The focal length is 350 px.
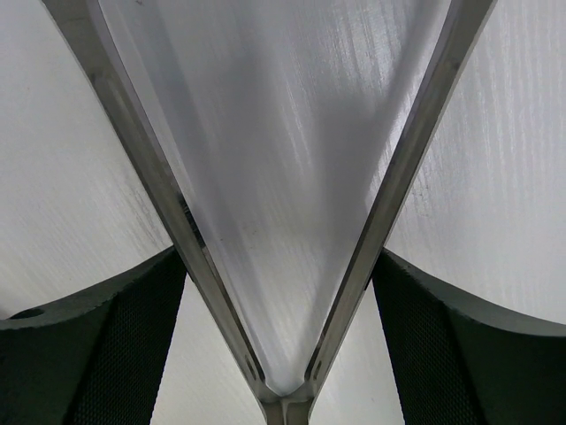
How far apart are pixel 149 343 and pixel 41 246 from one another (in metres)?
0.082

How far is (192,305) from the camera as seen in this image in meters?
0.169

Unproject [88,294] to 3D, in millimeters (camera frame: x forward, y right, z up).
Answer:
(91, -52, -22)

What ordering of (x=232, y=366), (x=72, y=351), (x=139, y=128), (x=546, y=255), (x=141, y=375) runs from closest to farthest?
(x=72, y=351)
(x=141, y=375)
(x=139, y=128)
(x=546, y=255)
(x=232, y=366)

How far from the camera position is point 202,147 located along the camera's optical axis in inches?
5.24

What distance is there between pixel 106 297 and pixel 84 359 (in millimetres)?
17

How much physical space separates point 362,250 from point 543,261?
0.279ft

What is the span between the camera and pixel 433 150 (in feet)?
0.440

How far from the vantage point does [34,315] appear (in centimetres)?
7.5

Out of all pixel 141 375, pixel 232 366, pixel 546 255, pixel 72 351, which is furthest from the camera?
pixel 232 366

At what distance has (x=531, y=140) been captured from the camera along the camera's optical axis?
0.434 ft

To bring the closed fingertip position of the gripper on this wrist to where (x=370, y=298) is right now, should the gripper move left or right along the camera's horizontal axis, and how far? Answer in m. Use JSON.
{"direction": "right", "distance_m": 0.045}

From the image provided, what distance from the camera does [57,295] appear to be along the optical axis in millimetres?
165

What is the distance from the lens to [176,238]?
15.1 centimetres

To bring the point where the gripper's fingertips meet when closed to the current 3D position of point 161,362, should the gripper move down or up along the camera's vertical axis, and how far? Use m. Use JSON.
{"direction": "down", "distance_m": 0.035}

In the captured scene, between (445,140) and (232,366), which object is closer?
(445,140)

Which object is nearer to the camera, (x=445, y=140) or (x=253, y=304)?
(x=445, y=140)

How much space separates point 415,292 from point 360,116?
0.066 m

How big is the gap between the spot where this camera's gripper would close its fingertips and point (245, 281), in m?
0.024

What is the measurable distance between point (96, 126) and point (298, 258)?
9.7cm

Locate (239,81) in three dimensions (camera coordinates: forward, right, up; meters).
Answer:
(0.122, -0.016, 0.046)

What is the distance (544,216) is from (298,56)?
0.124m

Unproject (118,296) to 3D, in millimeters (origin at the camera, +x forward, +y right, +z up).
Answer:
(90, -43, -22)

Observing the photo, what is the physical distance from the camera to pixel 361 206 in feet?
0.475

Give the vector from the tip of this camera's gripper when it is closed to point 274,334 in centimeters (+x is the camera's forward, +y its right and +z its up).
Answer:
(2.8, -0.2, -4.5)

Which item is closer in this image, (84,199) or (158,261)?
(158,261)

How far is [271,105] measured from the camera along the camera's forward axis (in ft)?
0.415
